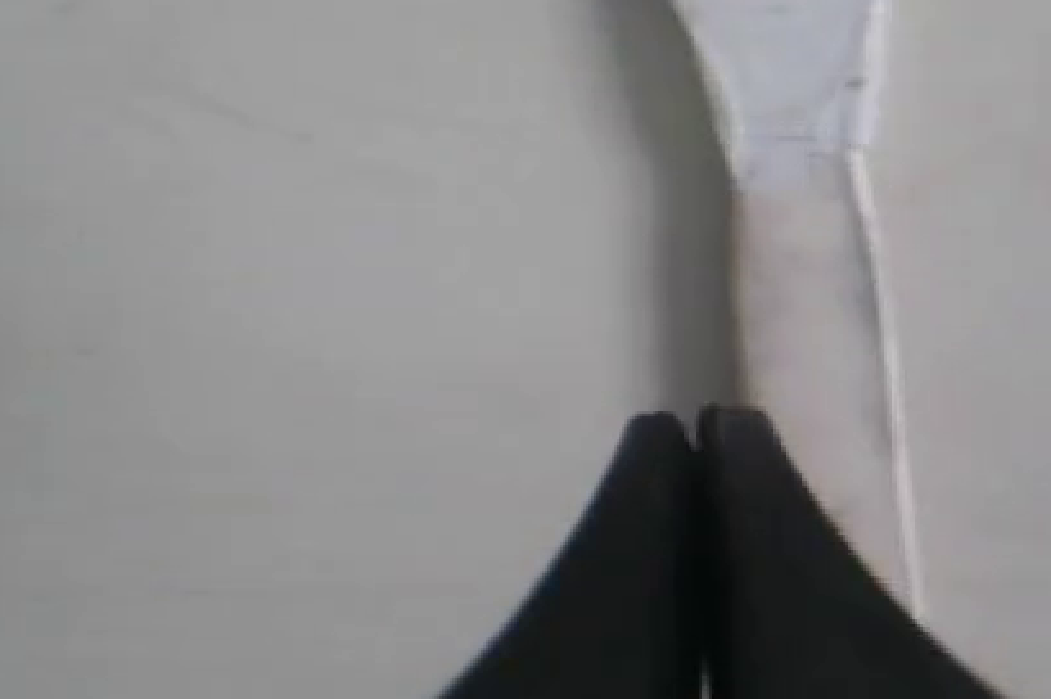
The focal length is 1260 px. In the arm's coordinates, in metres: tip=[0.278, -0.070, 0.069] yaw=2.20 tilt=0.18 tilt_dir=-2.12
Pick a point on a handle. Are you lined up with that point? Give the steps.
Handle: pixel (818, 353)
Going straight down, the gripper lands at: (724, 273)
Gap right in the image ≈ 0.015 m
Gap up in the image ≈ -0.011 m
Image right, in the arm's axes = (cos(yaw), sin(yaw)) = (cos(2.20), sin(2.20)) = (-0.589, 0.808)
Image up, in the arm's axes = (-sin(yaw), cos(yaw)) = (-0.808, -0.589)
Move = gap right · image right + gap up · image up = 0.015 · (-0.589, 0.808) + (-0.011) · (-0.808, -0.589) = (0.000, 0.019) m
Goal = tip + move = (0.278, -0.070) + (0.000, 0.019) = (0.278, -0.051) m
Distance to move = √(0.000² + 0.019²) = 0.019 m
Lined up (within 0.02 m)? 0.019 < 0.02, so yes
